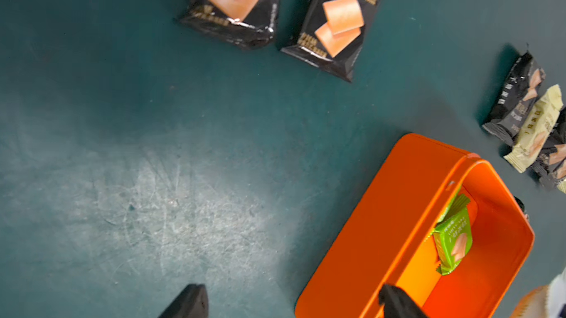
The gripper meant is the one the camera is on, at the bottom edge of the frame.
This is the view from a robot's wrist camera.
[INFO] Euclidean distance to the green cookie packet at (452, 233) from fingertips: 24 cm
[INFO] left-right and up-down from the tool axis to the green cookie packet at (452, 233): right by 16 cm and down by 11 cm
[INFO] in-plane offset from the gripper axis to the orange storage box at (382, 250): right by 6 cm and down by 6 cm
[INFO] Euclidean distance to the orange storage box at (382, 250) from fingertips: 12 cm
